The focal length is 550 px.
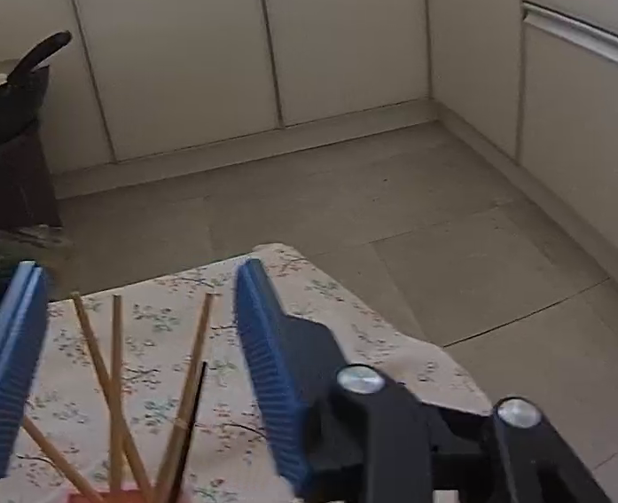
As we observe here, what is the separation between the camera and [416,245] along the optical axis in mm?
1034

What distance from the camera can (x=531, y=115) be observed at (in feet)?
3.142

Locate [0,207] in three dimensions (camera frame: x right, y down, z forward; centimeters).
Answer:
(-57.7, -7.0, 91.3)

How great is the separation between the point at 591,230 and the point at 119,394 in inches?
35.15

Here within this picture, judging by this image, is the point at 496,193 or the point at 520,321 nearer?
the point at 520,321

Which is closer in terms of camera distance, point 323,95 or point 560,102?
point 560,102

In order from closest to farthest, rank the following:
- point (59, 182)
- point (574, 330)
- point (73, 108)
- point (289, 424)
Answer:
point (289, 424), point (574, 330), point (73, 108), point (59, 182)

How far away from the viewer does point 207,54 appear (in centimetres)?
111.7

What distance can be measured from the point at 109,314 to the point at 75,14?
765 mm

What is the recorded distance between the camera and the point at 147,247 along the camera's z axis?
3.555 ft

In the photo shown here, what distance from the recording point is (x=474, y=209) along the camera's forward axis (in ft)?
3.610

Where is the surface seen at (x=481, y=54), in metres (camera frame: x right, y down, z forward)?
(0.381, -0.383, 1.061)

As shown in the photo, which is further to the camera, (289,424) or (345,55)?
(345,55)

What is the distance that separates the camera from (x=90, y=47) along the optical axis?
102.7cm

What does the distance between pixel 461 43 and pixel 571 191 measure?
428mm

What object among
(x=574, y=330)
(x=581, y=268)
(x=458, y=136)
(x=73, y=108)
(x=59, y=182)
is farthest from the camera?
(x=458, y=136)

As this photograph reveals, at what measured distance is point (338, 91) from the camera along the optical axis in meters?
1.268

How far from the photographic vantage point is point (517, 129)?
3.349 feet

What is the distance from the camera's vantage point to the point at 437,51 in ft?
4.051

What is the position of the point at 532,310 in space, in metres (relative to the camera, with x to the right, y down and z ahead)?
(0.380, 0.110, 0.863)

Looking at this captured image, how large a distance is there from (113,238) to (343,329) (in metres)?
0.758

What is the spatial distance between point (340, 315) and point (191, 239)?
0.643 meters
